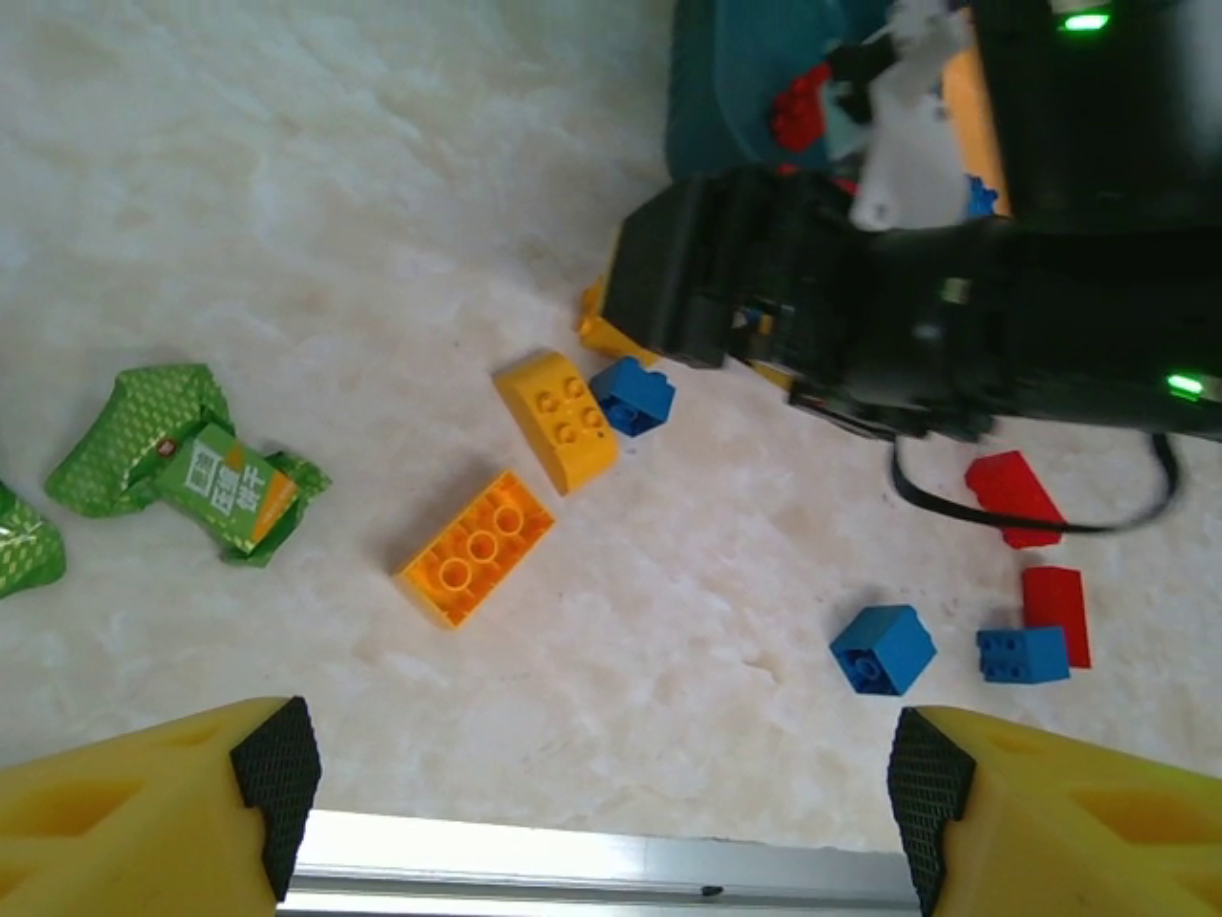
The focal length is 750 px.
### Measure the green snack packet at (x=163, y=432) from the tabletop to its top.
It's 2.1cm tall.

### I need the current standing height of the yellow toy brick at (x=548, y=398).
Its top is 2.2cm up.

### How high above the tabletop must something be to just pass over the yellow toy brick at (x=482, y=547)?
Its top is 2.4cm up.

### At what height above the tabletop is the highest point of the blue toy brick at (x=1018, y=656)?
Its top is 3.2cm up.

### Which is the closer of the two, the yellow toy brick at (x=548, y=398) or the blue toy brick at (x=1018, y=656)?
It's the yellow toy brick.

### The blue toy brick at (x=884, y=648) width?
Looks like 4.8cm.

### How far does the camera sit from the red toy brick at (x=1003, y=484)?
The depth is 47.3cm.

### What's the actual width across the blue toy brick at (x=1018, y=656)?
About 3.1cm across.

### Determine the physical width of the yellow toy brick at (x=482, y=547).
3.1cm or so.

